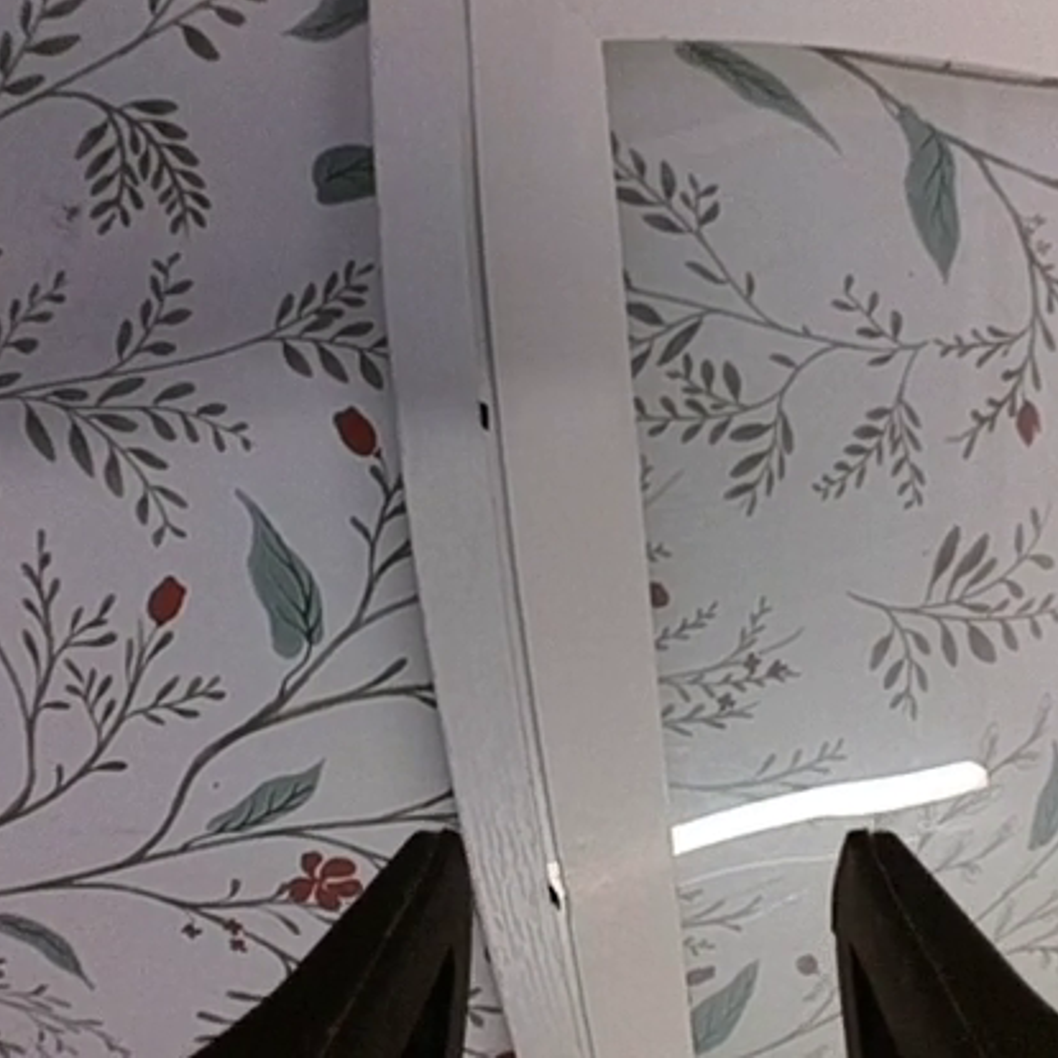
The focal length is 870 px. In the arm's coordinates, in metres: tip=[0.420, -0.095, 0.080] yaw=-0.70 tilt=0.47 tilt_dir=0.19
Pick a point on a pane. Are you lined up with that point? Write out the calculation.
Pane: pixel (980, 336)
Going straight down, the gripper lands at: (534, 662)
Error right in the picture: about 0.106 m
Error up in the picture: about 0.065 m
Picture right, in the arm's axes = (cos(yaw), sin(yaw)) = (cos(-0.70), sin(-0.70)) = (0.765, -0.644)
Picture up, in the arm's axes = (-sin(yaw), cos(yaw)) = (0.644, 0.765)
Move = error right * picture right + error up * picture up = 0.106 * (0.765, -0.644) + 0.065 * (0.644, 0.765) = (0.123, -0.019) m
Goal = tip + move = (0.420, -0.095) + (0.123, -0.019) = (0.543, -0.114) m
Distance to move = sqrt(0.123^2 + (-0.019)^2) = 0.124 m
Lined up (within 0.02 m)? 0.124 >= 0.02, so no
